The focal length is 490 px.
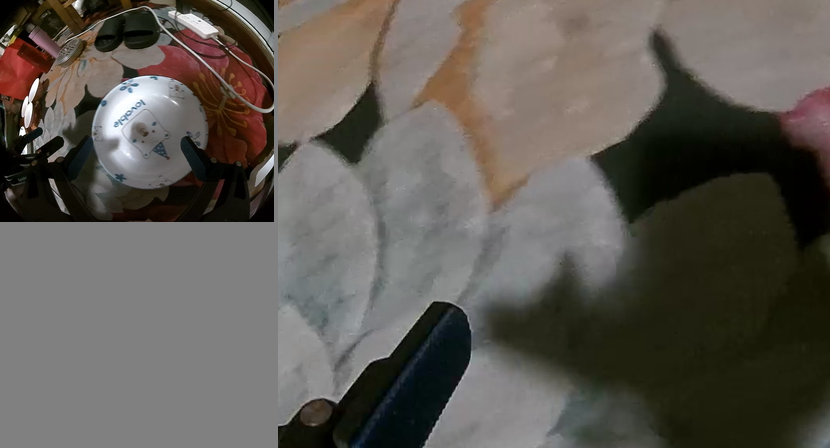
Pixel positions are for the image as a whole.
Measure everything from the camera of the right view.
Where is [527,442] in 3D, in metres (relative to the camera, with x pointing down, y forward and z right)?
(0.090, 0.189, -0.015)

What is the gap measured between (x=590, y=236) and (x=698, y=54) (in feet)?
0.34

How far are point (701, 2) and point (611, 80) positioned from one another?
0.07 m

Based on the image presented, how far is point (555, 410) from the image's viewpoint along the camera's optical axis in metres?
0.19

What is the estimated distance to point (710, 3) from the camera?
0.22 m

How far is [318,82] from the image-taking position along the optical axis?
0.24 m

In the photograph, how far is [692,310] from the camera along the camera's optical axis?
19.2cm

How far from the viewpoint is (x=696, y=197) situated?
0.661 feet

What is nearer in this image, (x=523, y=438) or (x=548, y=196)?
(x=523, y=438)

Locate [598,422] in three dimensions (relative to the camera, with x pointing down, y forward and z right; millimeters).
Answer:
(81, 187, 14)

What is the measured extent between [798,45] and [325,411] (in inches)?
9.70

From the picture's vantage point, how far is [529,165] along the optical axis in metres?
0.21

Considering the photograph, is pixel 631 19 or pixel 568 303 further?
pixel 631 19

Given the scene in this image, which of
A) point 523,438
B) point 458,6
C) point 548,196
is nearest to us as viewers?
point 523,438

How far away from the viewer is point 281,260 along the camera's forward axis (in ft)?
0.72

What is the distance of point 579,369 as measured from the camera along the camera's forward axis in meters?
0.19

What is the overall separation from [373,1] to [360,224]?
0.13m

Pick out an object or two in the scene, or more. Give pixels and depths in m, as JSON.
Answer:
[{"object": "flowered rug", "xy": [538, 54], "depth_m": 0.226}]
